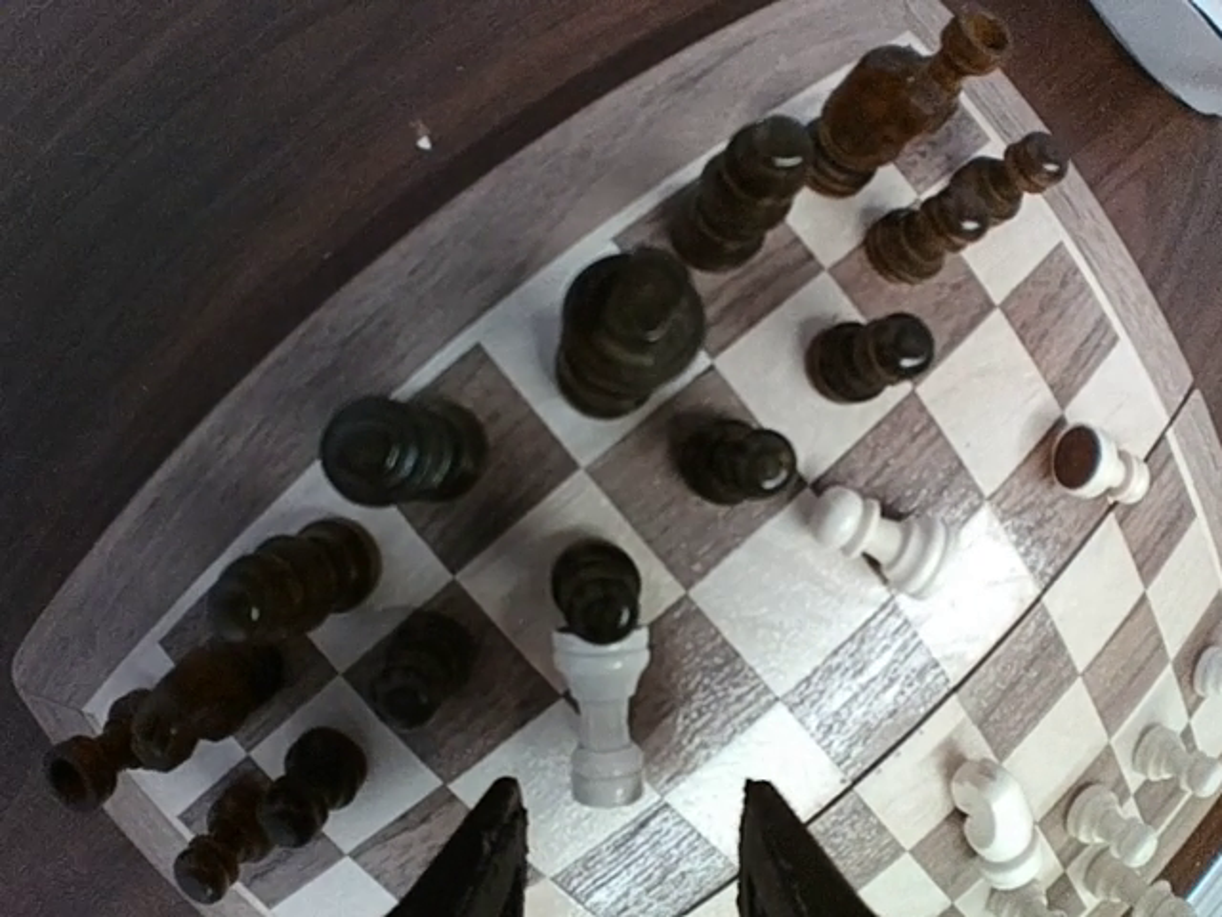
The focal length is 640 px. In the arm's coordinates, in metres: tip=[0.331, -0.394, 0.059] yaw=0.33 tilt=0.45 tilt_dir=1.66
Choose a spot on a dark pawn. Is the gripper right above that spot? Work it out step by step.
Dark pawn: pixel (598, 585)
Spot straight below the gripper: (627, 774)
Offset right in the picture ~ -0.006 m
Offset up in the picture ~ 0.037 m
Picture right, in the arm's axes = (cos(yaw), sin(yaw)) = (cos(0.33), sin(0.33)) = (0.946, 0.324)
Picture up, in the arm's axes = (-sin(yaw), cos(yaw)) = (-0.324, 0.946)
Move = offset right * picture right + offset up * picture up = -0.006 * (0.946, 0.324) + 0.037 * (-0.324, 0.946) = (-0.018, 0.033) m
Target = tip + move = (0.331, -0.394) + (-0.018, 0.033) = (0.313, -0.361) m
Length of the move = sqrt((-0.018)**2 + 0.033**2) = 0.038 m
Lined up (within 0.02 m)? 0.038 >= 0.02, so no
